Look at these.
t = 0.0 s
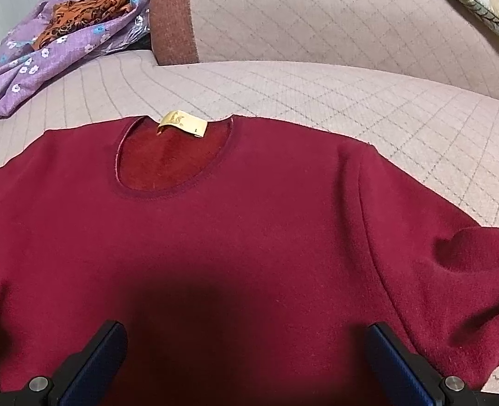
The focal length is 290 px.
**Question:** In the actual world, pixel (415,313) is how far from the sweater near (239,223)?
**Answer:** Looks like 10.6 cm.

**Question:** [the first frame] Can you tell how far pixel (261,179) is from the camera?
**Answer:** Its depth is about 18.7 cm.

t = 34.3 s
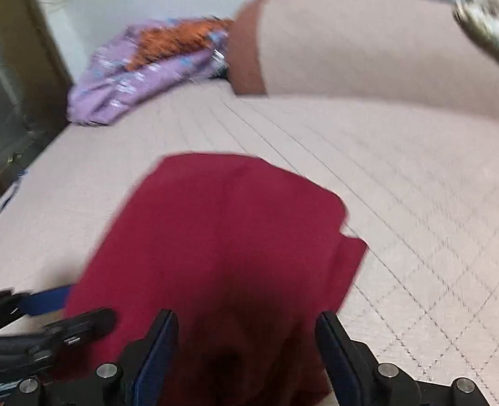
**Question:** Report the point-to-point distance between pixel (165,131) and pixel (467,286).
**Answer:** The distance is about 50.3 cm.

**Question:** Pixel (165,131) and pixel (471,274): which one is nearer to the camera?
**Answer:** Pretty sure it's pixel (471,274).

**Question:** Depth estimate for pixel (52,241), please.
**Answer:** Pixel (52,241) sits about 32.4 cm away.

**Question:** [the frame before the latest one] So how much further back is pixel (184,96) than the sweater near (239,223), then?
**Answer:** About 14.3 cm further away.

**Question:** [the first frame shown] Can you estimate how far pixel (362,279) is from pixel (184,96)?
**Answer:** Roughly 27.5 cm in a straight line.

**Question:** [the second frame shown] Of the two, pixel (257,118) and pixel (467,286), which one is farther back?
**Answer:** The more distant is pixel (257,118).

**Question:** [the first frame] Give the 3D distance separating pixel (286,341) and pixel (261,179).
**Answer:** Roughly 10.5 cm in a straight line.

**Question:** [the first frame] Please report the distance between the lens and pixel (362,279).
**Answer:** That's 12.2 cm.

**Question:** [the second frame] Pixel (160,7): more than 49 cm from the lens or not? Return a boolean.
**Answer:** true

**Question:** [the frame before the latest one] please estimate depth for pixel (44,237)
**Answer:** Roughly 16.5 cm.

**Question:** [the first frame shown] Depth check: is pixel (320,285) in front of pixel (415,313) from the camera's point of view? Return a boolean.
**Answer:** false

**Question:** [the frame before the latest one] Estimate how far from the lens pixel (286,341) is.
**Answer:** Looks like 11.5 cm.

